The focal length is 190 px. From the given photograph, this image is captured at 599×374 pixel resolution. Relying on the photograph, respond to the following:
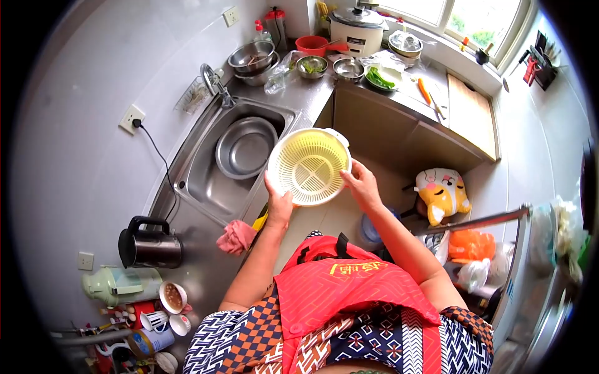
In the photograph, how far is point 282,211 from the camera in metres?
0.417

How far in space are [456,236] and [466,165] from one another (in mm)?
642

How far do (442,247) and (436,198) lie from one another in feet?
1.344

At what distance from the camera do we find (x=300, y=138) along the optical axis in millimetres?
540

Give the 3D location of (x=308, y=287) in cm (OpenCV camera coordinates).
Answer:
(0.7, 14.8, 25.3)

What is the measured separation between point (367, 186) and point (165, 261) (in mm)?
771

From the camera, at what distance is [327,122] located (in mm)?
1201

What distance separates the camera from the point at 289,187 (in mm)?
538

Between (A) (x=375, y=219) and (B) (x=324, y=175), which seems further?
(B) (x=324, y=175)

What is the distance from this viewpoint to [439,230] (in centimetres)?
73.6

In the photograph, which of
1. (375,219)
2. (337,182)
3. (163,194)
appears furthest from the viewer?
(163,194)

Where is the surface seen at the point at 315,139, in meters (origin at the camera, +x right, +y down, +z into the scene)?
(0.033, -0.136, 0.544)

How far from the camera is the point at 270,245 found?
1.303ft

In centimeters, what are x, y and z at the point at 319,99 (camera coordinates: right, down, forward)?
(6.8, -38.8, 79.9)

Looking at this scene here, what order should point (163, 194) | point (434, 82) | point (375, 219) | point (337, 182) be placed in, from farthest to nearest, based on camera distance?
point (434, 82) → point (163, 194) → point (337, 182) → point (375, 219)

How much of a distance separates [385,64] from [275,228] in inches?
36.05

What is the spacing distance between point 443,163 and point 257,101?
1226 mm

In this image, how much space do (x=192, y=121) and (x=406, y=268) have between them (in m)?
0.960

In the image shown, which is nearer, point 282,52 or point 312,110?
point 312,110

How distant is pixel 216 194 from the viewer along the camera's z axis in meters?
0.918

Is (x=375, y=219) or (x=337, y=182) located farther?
(x=337, y=182)

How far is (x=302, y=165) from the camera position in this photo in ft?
1.837

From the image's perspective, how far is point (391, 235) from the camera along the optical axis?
0.364m
